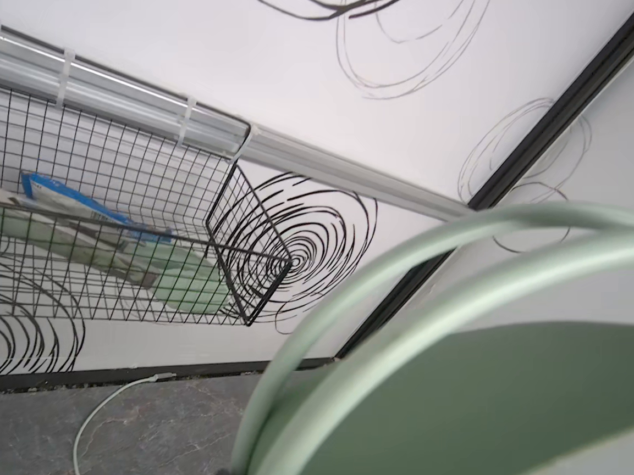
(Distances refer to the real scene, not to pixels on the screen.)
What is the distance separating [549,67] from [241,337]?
635 millimetres

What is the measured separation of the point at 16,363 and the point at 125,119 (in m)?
0.403

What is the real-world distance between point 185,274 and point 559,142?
685 millimetres

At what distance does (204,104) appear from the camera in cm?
36.0

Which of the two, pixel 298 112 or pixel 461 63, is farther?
pixel 461 63

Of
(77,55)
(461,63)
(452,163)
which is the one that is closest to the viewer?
(77,55)

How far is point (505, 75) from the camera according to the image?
60.8 cm

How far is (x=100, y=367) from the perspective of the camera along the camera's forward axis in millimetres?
545

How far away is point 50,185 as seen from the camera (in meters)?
0.263

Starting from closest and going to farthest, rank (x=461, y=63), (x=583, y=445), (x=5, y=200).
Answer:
(x=583, y=445) < (x=5, y=200) < (x=461, y=63)

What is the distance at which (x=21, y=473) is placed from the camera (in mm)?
364

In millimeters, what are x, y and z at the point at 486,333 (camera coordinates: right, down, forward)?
(32, 18, 78)

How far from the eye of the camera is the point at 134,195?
0.391 meters

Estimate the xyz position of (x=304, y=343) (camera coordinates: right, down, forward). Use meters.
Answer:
(-0.004, 0.025, 0.090)

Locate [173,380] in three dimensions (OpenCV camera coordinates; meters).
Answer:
(-0.256, 0.239, 0.600)

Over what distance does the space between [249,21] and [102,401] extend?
1.671 feet

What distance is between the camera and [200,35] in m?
0.354

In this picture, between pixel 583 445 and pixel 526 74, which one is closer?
pixel 583 445

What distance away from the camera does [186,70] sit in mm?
365

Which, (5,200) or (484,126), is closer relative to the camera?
(5,200)

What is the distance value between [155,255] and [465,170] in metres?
0.584

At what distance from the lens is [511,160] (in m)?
0.742

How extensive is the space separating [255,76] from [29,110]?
0.223 meters
